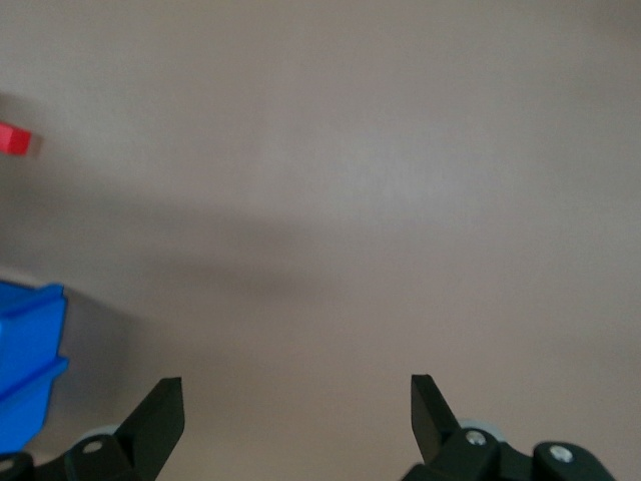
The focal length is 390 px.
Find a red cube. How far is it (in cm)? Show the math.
Position in the image: (14, 139)
Endpoints: (9, 154), (16, 127)
Size in the image = √((16 − 9)² + (154 − 127)²) = 28 px
True size ≈ 3.8 cm
Distance = focal length × true size ÷ size in the image = 390 × 3.8 ÷ 28 = 52.9 cm
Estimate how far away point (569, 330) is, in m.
0.59
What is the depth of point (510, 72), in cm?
54.5
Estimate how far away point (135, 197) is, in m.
0.57
